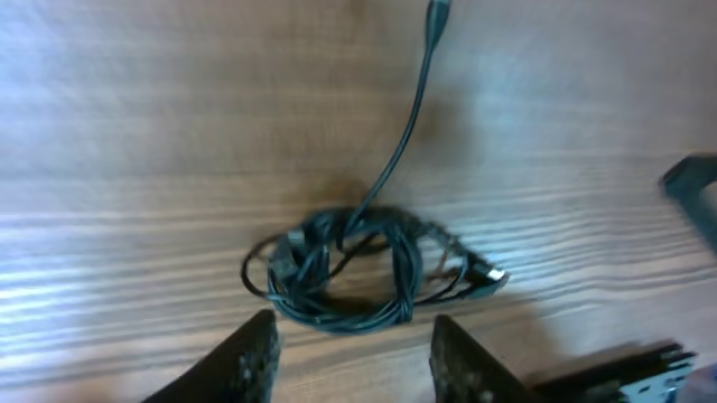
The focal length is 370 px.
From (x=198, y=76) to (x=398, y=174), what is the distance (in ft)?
0.39

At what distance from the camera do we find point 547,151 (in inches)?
9.77

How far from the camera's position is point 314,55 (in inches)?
7.09

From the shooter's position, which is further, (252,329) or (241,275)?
(241,275)

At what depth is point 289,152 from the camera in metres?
0.19

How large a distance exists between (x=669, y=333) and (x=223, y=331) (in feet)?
1.50

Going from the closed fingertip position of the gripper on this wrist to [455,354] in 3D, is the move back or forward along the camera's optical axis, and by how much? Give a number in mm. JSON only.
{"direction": "back", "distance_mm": 21}

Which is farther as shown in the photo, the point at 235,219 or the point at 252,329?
the point at 235,219

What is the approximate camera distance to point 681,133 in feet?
0.94

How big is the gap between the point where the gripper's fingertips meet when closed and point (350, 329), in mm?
144

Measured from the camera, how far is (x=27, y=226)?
0.544 ft

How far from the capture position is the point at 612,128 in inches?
10.26

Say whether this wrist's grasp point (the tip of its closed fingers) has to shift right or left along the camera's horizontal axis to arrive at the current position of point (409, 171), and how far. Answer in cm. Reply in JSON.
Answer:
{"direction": "right", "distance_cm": 3.1}

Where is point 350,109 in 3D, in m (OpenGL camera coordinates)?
(-0.005, 0.050, -0.195)

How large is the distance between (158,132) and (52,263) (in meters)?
0.08

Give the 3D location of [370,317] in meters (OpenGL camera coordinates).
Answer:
(0.007, -0.074, -0.232)

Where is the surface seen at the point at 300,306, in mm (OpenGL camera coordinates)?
(-34, -60, -211)

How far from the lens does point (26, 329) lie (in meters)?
0.18

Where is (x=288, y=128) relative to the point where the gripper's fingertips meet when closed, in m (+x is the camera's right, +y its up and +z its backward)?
(-0.036, 0.072, -0.093)

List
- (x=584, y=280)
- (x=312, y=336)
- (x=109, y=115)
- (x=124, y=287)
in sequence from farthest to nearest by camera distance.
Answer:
(x=584, y=280) → (x=312, y=336) → (x=124, y=287) → (x=109, y=115)

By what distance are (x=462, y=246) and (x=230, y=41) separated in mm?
189

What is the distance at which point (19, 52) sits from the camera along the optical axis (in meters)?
0.14

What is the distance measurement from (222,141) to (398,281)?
13.1 cm

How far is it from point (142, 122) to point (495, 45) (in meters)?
0.19

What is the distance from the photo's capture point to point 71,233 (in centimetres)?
17.3

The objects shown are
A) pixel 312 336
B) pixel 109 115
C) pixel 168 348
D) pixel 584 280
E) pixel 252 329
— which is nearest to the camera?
pixel 252 329

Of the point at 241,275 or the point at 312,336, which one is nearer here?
the point at 241,275
